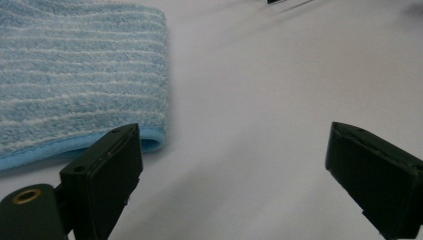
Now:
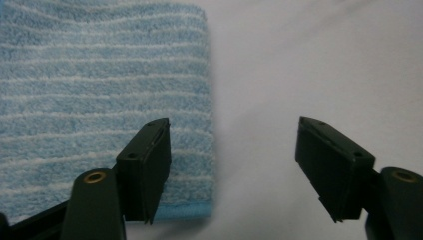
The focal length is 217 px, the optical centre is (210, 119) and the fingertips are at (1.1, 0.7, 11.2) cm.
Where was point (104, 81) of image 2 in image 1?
[77, 53]
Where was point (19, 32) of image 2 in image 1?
[3, 15]
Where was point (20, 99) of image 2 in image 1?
[0, 61]
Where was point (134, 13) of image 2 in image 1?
[106, 10]
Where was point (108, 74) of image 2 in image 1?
[81, 49]
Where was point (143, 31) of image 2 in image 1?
[113, 22]
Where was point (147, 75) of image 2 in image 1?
[114, 50]
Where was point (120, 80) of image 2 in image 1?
[91, 53]
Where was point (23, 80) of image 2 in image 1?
[3, 50]
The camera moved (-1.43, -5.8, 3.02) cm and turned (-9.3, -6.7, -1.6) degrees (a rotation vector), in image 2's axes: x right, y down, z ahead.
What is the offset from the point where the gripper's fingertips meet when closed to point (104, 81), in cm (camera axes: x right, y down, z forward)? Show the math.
In image 1: (77, 53)
Lens distortion: small
Corrected for the turn = (77, 53) rotated by (9.3, 6.7, 1.6) degrees = (105, 14)
Parallax in y = 14 - 81 = -67 px
Pixels from centre = 14 - 119 = -105 px
Depth = (focal length * move down - pixels from centre * move ahead) / parallax = (217 * (-5.8) - (-105) * 3.02) / (-67) = (-1258.6 - (-317.1)) / (-67) = -941.5 / (-67) = 14.1 cm
Right of the camera = (x - centre x) * depth / focal length = (104 - 210) * 14.1 / 217 = -6.9 cm
Down from the camera = (y - centre y) * depth / focal length = (81 - 119) * 14.1 / 217 = -2.5 cm
Offset = (right, down, depth) - fingertips = (-6.9, -2.5, 14.1) - (1.1, 0.7, 11.2) = (-8.0, -3.2, 2.9) cm
Would the fingertips close on that exact spot? no
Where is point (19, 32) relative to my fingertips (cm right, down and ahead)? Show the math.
In image 1: (3, 15)
Lens distortion: small
Corrected for the turn = (3, 15) rotated by (9.3, 6.7, 1.6) degrees = (34, -24)
Parallax in y = -24 - 32 = -56 px
Pixels from centre = -24 - 119 = -143 px
Depth = (focal length * move down - pixels from centre * move ahead) / parallax = (217 * (-5.8) - (-143) * 3.02) / (-56) = (-1258.6 - (-431.86)) / (-56) = -826.74 / (-56) = 14.8 cm
Right of the camera ≈ -13.2 cm
Down from the camera ≈ -6.0 cm
Offset = (right, down, depth) - fingertips = (-13.2, -6.0, 14.8) - (1.1, 0.7, 11.2) = (-14.3, -6.7, 3.6) cm
Would the fingertips close on that exact spot? no
